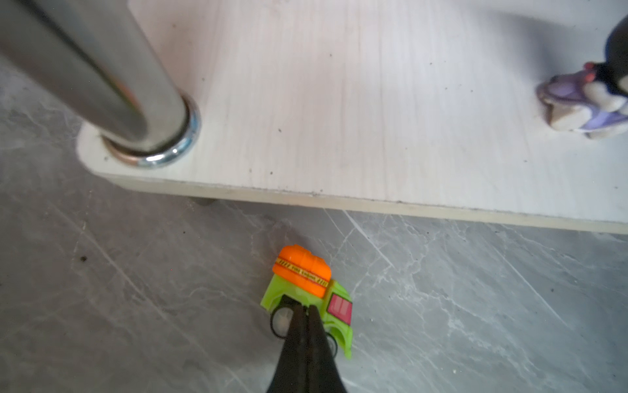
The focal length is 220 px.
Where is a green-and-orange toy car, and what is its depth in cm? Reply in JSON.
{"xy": [302, 283], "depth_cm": 10.7}
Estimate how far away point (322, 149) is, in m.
0.083
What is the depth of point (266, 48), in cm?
9.2
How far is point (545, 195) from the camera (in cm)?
9.2
